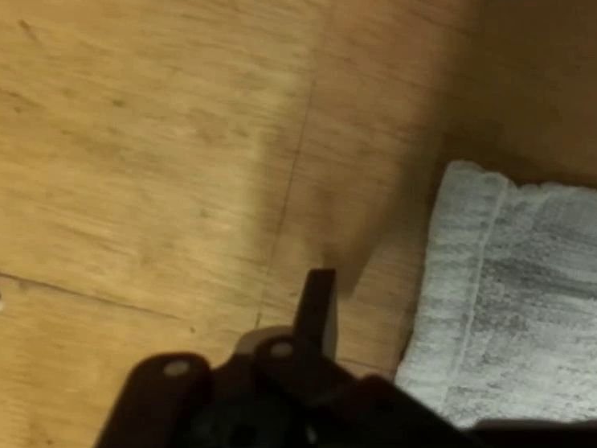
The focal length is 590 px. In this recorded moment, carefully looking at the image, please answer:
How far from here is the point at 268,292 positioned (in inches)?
7.20

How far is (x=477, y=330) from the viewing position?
17.6 centimetres

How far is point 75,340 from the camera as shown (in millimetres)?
201

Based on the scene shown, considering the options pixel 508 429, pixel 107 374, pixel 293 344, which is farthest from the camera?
pixel 107 374

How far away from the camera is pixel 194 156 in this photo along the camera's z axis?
170mm

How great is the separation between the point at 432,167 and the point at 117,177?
8.9 centimetres

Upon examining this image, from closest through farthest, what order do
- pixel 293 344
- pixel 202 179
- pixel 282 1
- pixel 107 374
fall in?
pixel 293 344 → pixel 282 1 → pixel 202 179 → pixel 107 374

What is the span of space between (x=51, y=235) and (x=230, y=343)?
6.2 cm

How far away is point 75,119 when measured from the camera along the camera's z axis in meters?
0.171

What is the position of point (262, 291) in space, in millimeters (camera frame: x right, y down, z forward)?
(-11, 20, 183)

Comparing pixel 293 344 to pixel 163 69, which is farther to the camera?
pixel 163 69

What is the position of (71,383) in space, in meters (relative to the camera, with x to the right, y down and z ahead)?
(-0.073, 0.052, 0.208)

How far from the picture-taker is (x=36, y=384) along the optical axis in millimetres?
211

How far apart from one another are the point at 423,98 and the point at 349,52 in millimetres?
23

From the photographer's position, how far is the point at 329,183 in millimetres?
165

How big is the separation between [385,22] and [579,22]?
0.160 feet

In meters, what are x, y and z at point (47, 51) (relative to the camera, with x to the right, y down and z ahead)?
(-0.065, -0.045, 0.165)

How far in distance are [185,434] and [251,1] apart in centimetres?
10.4

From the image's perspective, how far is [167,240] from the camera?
0.595ft

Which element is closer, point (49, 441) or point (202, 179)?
point (202, 179)

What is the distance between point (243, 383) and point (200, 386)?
10mm

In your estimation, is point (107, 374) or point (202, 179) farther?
point (107, 374)

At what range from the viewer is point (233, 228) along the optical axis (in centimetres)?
17.7
